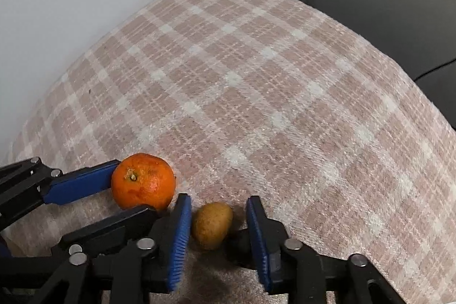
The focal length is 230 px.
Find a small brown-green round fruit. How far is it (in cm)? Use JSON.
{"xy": [211, 223], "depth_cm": 11.3}
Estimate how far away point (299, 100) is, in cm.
14.6
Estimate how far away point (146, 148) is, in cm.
15.3
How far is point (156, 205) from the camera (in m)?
0.117
